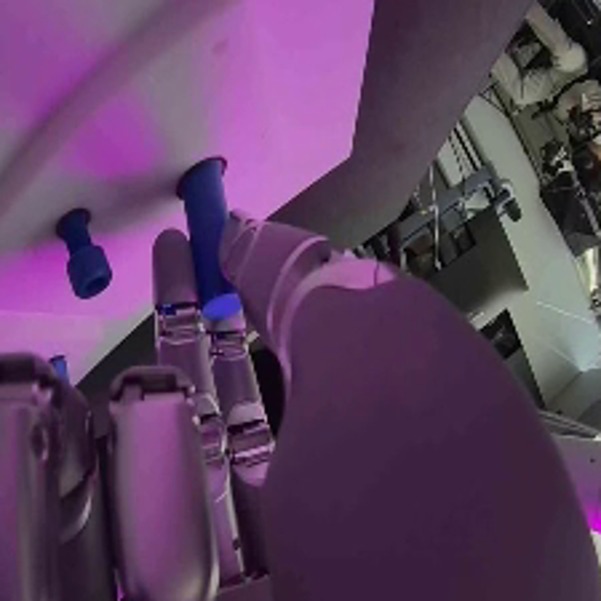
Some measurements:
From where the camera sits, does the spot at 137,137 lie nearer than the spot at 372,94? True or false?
true
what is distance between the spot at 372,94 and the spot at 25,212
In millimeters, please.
174
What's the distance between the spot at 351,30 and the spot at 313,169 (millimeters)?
96
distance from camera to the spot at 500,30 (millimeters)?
194
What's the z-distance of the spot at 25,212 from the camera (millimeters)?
82
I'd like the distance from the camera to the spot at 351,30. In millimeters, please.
123
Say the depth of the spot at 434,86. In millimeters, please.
223
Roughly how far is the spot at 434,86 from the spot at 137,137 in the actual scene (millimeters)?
204
